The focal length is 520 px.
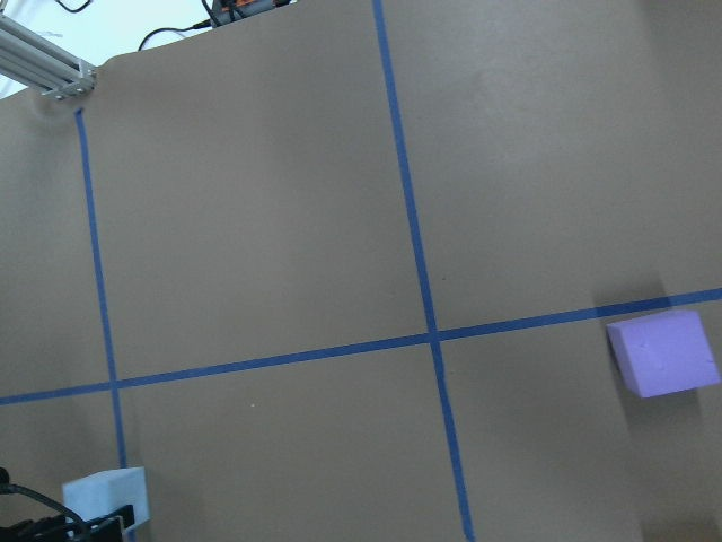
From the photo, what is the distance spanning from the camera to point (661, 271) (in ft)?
1.617

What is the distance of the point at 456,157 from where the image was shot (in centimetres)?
55.1

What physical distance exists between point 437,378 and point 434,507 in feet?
0.430

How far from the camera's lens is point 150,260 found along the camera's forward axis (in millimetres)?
643

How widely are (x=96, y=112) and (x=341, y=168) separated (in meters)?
0.349

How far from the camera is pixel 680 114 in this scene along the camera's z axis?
0.496 metres

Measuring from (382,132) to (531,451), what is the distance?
1.197 feet

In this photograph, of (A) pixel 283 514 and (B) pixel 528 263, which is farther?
(A) pixel 283 514

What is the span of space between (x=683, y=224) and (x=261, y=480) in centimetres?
51.2

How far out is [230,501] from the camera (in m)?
0.596

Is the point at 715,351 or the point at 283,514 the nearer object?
the point at 715,351

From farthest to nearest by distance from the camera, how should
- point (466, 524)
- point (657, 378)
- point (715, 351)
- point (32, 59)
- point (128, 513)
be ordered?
point (32, 59) → point (128, 513) → point (466, 524) → point (715, 351) → point (657, 378)

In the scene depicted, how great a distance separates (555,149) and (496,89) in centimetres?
8.8

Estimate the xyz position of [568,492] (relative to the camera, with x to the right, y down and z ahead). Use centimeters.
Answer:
(20.0, 21.7, 50.3)

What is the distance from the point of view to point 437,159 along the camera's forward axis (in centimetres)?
55.6

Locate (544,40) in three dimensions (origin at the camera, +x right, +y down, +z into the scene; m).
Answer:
(0.188, -0.235, 0.533)

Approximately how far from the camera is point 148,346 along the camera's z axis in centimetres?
63.7

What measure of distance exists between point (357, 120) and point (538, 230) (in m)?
0.231

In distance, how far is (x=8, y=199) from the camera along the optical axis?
27.88 inches

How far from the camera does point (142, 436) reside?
2.074ft

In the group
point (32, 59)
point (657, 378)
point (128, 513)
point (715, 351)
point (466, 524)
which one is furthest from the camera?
point (32, 59)

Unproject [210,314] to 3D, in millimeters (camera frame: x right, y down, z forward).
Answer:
(-179, 54, 617)

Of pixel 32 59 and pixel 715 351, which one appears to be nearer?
pixel 715 351
